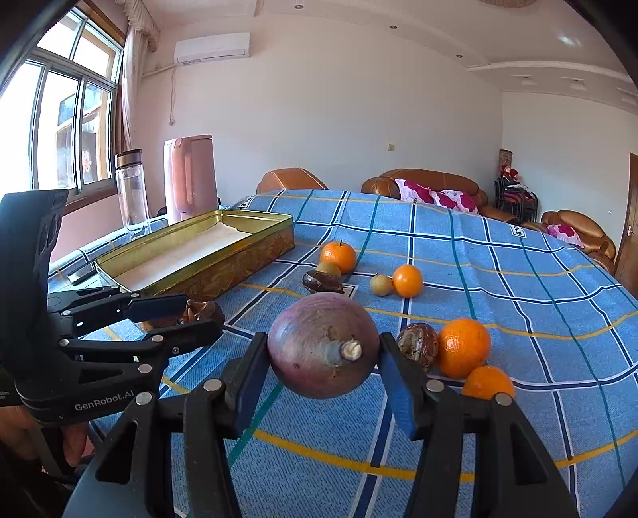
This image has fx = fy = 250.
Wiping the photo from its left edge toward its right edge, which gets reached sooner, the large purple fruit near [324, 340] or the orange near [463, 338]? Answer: The large purple fruit.
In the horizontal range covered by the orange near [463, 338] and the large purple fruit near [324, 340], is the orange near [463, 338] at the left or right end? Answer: Right.
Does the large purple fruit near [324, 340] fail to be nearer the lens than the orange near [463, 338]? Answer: No.
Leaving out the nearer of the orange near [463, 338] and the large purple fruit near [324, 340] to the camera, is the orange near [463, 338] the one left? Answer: Yes.
